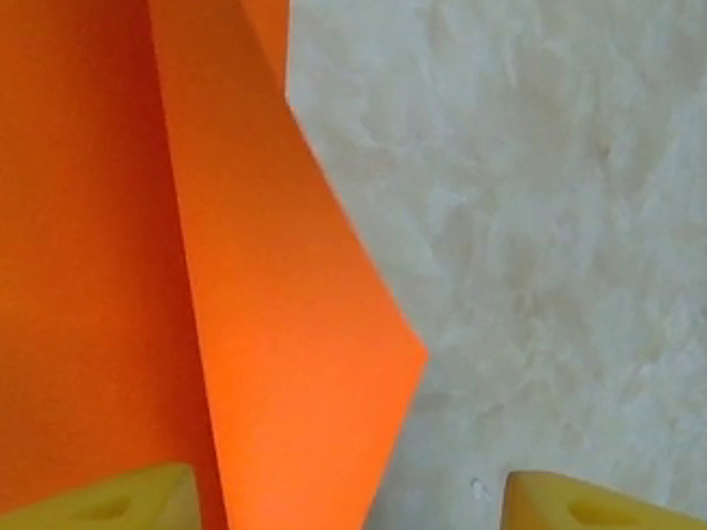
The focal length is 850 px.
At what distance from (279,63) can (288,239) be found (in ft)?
0.297

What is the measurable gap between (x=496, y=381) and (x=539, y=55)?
121 mm

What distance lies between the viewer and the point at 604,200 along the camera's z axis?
0.366 metres

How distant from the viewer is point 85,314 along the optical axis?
0.174m

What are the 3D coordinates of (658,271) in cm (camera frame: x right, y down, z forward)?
(15.1, 0.3, 42.3)

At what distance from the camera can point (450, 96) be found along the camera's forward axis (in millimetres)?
271

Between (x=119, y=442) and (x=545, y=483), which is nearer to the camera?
(x=545, y=483)

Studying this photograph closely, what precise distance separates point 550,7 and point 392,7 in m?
0.100

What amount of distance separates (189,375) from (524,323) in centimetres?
16.1

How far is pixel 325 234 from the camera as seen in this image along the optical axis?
13.3 cm

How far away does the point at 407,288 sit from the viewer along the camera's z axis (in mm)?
260

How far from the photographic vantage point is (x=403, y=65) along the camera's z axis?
0.250 meters

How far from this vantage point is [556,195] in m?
0.333

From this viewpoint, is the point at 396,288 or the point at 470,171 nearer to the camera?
the point at 396,288

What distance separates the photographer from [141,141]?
0.591 ft

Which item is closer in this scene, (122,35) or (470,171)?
(122,35)

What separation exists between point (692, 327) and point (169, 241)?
36.3 centimetres

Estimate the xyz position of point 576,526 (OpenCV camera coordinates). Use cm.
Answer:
(2.0, 2.3, 7.9)

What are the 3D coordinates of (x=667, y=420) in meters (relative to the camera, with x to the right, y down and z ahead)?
(0.162, 0.080, 0.446)

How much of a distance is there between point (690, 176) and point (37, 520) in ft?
1.420

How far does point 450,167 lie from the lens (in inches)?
10.78

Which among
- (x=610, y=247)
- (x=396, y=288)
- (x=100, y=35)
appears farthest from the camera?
(x=610, y=247)

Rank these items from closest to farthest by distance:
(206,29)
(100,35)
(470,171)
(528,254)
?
(206,29), (100,35), (470,171), (528,254)
